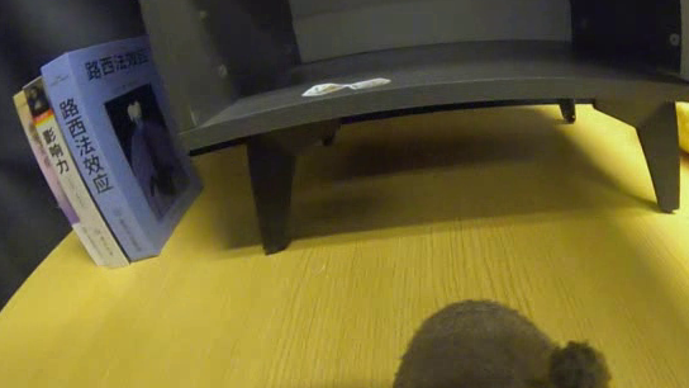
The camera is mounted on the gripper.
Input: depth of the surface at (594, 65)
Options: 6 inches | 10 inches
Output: 10 inches
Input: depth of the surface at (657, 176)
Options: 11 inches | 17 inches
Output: 11 inches
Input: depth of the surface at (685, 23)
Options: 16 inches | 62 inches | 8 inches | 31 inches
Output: 8 inches
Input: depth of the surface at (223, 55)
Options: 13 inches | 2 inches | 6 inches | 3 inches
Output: 13 inches
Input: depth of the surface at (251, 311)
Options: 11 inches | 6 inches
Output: 11 inches
